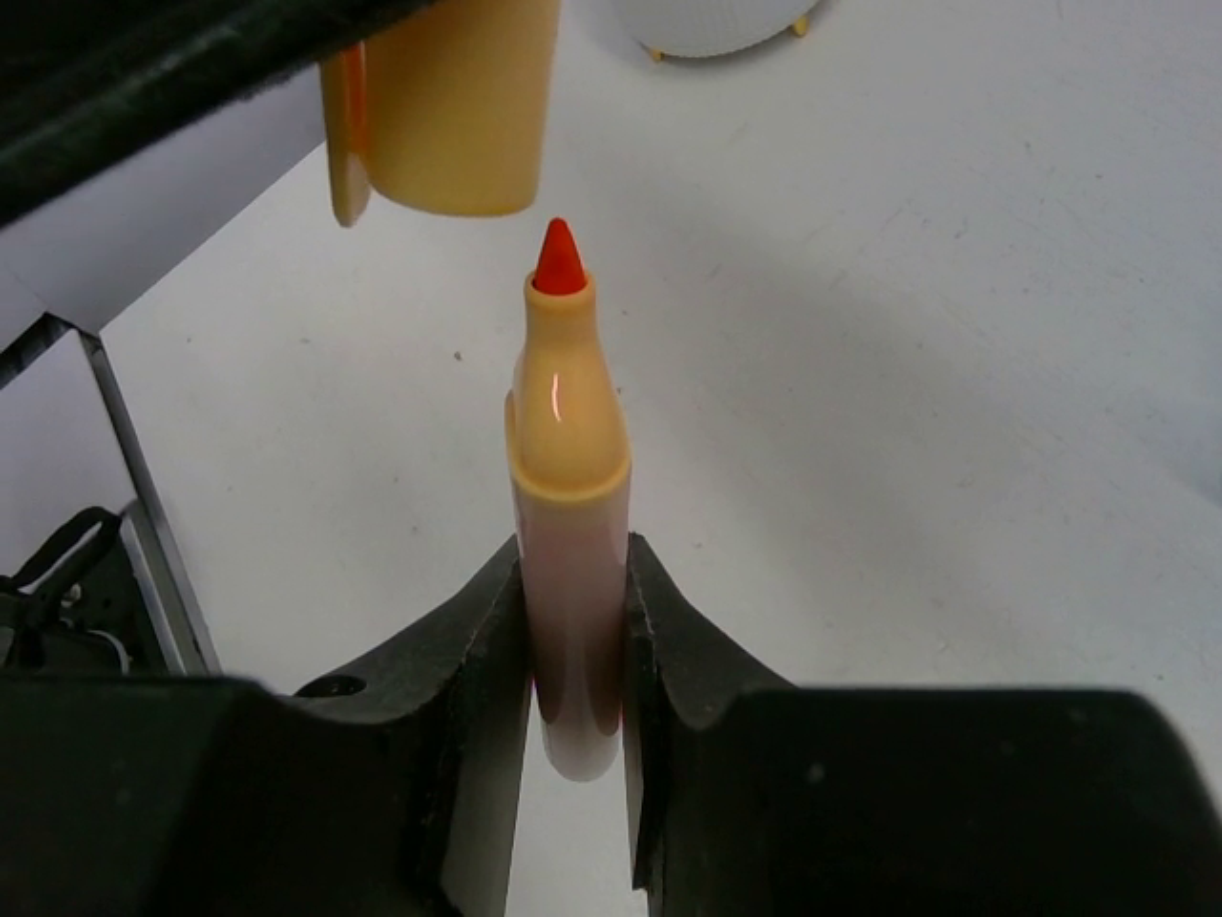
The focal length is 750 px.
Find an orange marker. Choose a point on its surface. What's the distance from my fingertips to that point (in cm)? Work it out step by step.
Where the fingertips would meet: at (579, 553), depth: about 14.9 cm
Orange marker: at (566, 434), depth: about 8.7 cm
Forward = object depth - fingertip depth = 8.7 - 14.9 = -6.2 cm
Right of the fingertips: about 0.1 cm
Down from the fingertips: about -2.1 cm
Straight-line distance = sqrt(forward^2 + right^2 + down^2) = sqrt((-6.2)^2 + 0.1^2 + (-2.1)^2) = 6.5 cm
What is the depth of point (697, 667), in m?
0.082
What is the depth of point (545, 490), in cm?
9.2
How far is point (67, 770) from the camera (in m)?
0.032
